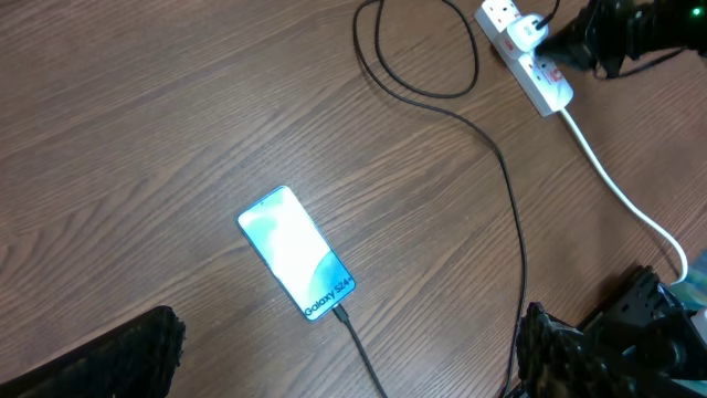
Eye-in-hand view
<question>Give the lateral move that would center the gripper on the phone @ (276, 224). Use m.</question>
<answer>left 0.096</answer>
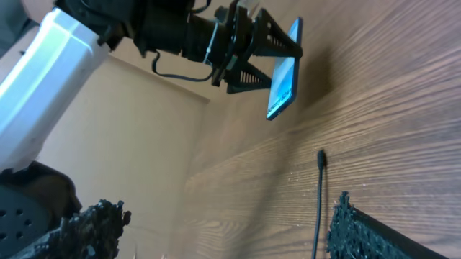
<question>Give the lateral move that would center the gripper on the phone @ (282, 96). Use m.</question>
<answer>right 0.072</answer>
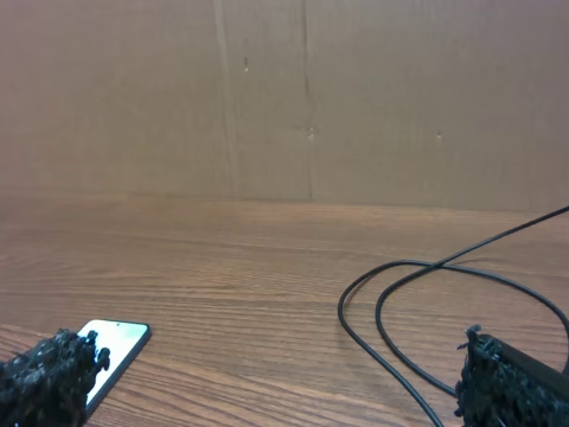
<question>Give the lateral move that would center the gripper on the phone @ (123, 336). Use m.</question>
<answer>left 0.158</answer>
